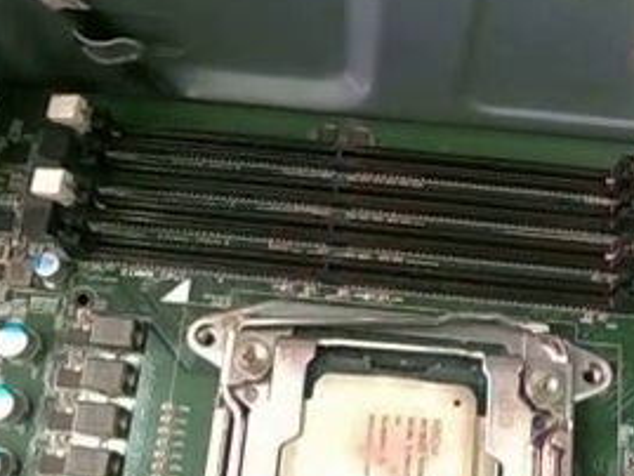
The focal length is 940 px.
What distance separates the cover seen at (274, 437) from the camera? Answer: I'd say 21.6 cm.
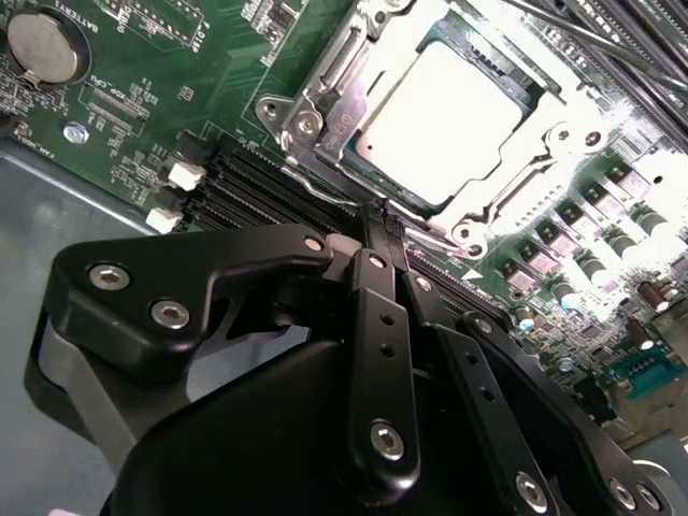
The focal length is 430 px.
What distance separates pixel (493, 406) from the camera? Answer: I'd say 8.0 cm.
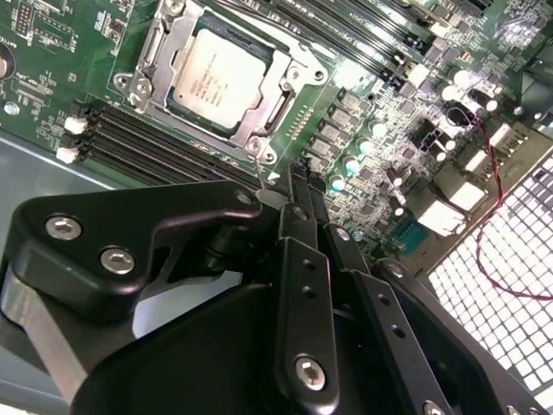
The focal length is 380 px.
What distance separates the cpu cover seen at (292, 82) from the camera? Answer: I'd say 20.3 cm.
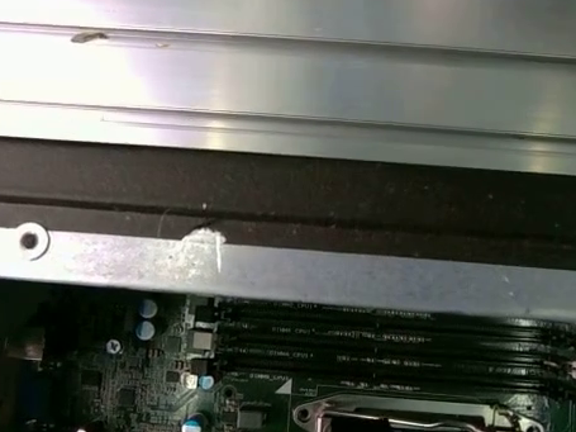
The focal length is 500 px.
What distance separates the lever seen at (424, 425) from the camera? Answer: I'd say 19.5 cm.
